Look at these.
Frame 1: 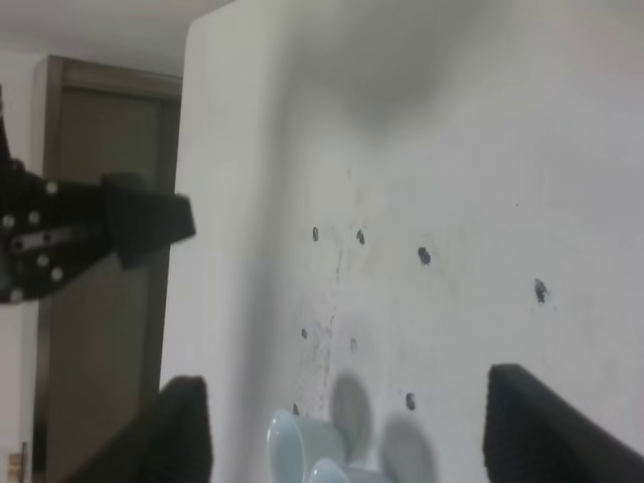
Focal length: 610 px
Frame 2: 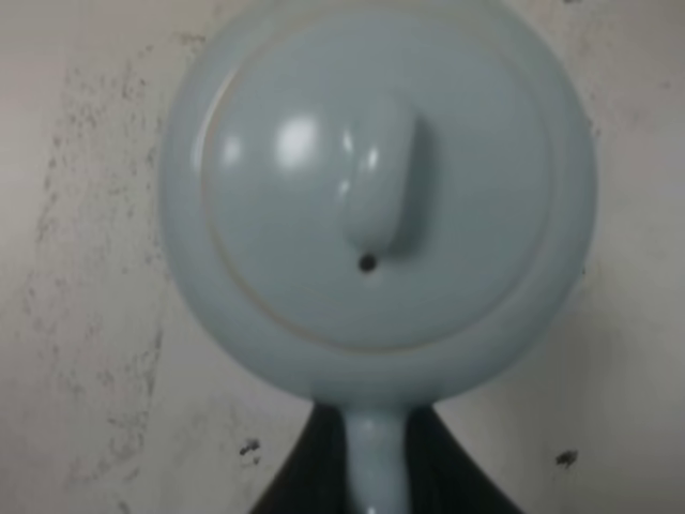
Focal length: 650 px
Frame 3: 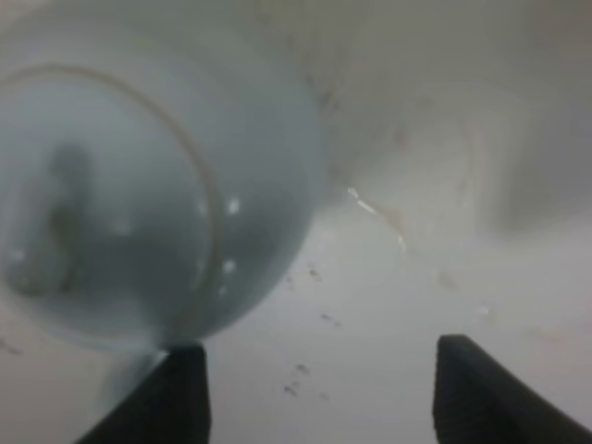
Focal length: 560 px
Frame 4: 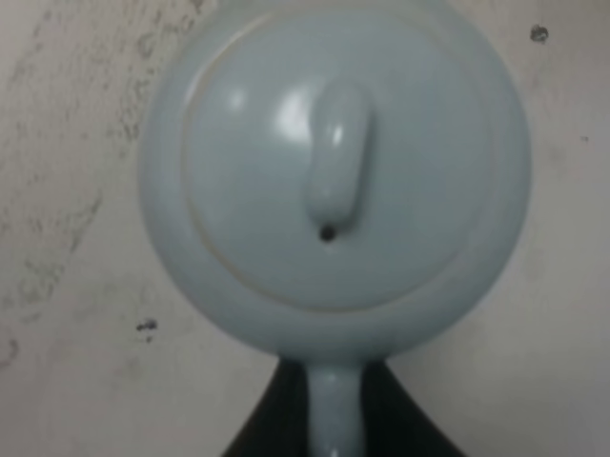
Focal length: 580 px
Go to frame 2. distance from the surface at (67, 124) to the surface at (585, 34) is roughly 23.9 cm
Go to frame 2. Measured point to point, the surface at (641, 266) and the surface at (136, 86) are 24.2 cm apart.
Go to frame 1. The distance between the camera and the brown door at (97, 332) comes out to 110.8 cm.
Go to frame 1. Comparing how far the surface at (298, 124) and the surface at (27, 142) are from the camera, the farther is the surface at (27, 142).
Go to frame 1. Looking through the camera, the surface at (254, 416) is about 55.1 cm away.
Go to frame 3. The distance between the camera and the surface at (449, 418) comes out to 11.6 cm.
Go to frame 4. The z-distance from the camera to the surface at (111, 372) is 26.9 cm.
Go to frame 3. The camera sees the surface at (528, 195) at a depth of 15.1 cm.
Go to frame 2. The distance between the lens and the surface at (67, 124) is 28.4 cm.
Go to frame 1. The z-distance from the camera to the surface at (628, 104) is 23.7 cm.
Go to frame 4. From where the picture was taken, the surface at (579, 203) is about 32.6 cm away.
